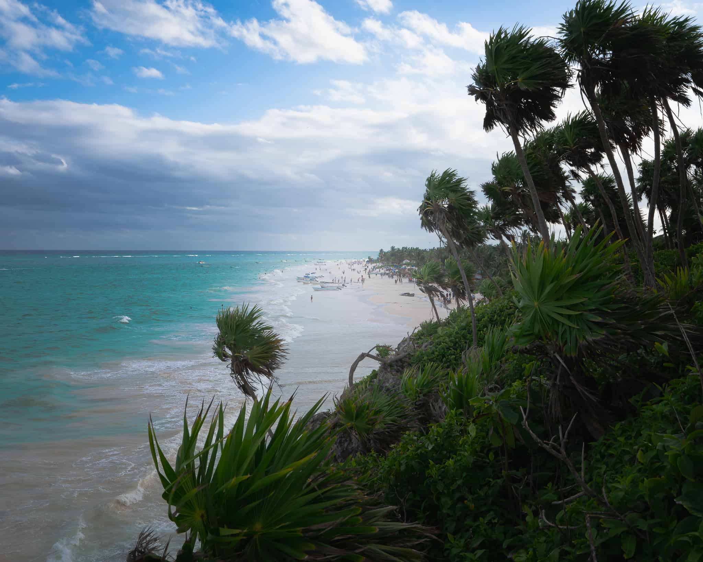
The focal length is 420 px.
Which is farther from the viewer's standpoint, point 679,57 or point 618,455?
point 679,57

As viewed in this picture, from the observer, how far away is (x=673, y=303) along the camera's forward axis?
14.5ft

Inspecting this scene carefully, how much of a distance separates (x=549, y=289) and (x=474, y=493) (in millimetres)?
1885

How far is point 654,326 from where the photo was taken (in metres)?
3.56

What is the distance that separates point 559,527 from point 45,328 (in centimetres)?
4220

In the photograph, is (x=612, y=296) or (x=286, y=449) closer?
(x=286, y=449)

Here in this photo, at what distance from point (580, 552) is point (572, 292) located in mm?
1965

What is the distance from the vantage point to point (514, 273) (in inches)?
174

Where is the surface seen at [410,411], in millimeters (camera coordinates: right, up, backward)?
(924, -2056, -6664)

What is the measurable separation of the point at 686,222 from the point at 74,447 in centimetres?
2789

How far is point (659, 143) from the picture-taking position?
10.6 meters

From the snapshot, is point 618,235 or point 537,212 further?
point 618,235

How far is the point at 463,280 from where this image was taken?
13.9 m

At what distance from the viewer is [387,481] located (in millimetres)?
4094

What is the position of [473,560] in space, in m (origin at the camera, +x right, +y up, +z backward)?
(0.89, -2.04, -3.07)

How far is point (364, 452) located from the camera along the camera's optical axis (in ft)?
20.2

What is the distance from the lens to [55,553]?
24.3 ft

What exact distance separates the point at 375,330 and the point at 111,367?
17427 mm

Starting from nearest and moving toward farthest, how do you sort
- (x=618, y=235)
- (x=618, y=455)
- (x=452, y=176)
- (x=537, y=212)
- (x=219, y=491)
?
1. (x=219, y=491)
2. (x=618, y=455)
3. (x=537, y=212)
4. (x=452, y=176)
5. (x=618, y=235)

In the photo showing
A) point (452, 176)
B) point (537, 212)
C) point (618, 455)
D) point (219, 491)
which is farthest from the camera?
point (452, 176)

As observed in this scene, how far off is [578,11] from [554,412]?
29.3 ft

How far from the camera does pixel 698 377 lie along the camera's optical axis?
10.1 ft

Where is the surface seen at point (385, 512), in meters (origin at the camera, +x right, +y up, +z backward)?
(0.22, -1.49, -2.71)
